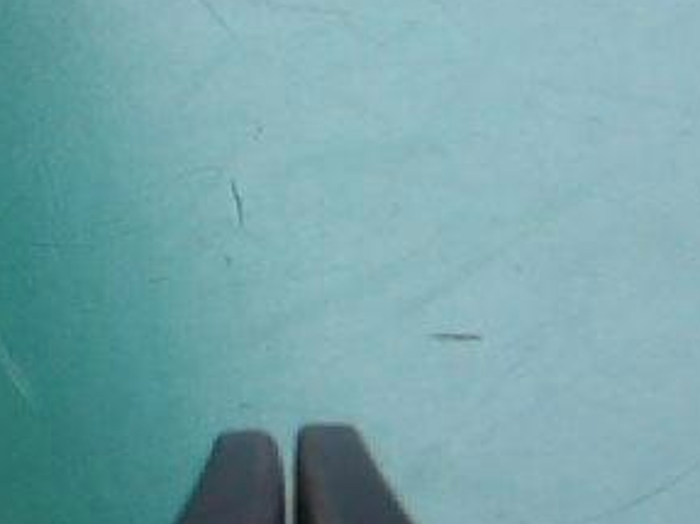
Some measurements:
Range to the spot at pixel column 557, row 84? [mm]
approx. 249 mm

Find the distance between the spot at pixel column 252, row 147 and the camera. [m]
approx. 0.24 m

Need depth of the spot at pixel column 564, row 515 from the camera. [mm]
approx. 223 mm

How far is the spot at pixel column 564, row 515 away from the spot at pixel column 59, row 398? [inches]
approx. 4 in

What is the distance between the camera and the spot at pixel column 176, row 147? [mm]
approx. 243 mm

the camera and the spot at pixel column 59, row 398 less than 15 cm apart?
no

